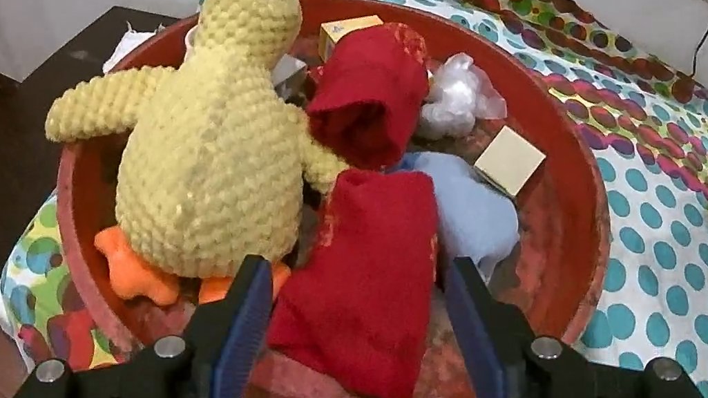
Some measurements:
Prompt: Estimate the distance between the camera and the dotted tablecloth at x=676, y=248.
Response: Somewhere near 250 millimeters.

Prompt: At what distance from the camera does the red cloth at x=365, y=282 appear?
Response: Maybe 167 millimeters.

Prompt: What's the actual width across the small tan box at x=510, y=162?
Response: The small tan box at x=510, y=162: about 28 millimeters.

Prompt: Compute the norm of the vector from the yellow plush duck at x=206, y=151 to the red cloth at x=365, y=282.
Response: About 84 millimeters.

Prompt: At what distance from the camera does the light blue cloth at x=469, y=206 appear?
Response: 204 millimeters from the camera.

